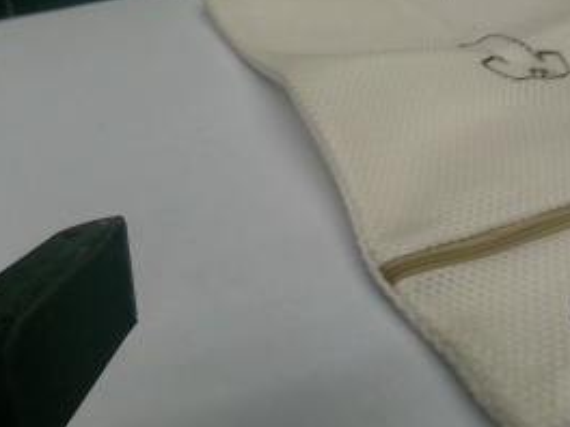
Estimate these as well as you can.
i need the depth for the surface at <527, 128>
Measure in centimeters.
24.6
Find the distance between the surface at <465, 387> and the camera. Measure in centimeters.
16.3
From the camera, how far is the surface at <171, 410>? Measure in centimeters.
16.1
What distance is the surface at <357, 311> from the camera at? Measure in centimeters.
18.4
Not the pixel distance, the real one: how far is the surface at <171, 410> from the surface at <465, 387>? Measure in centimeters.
10.3
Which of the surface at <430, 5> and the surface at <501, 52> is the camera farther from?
surface at <430, 5>
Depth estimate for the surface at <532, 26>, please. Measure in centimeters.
32.7
